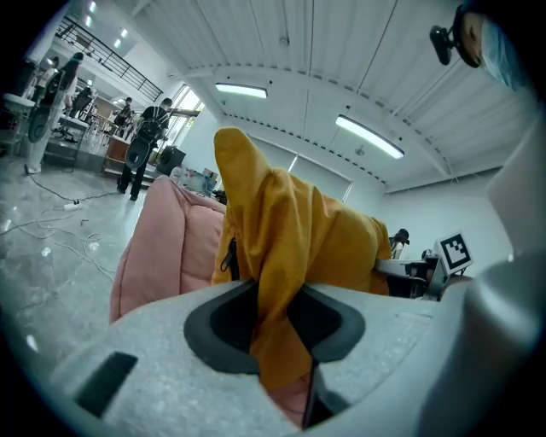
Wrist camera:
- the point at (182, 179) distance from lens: 319 cm
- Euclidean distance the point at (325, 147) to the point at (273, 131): 161 cm
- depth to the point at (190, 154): 383 cm
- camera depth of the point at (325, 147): 309 cm
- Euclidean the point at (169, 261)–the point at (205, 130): 514 cm
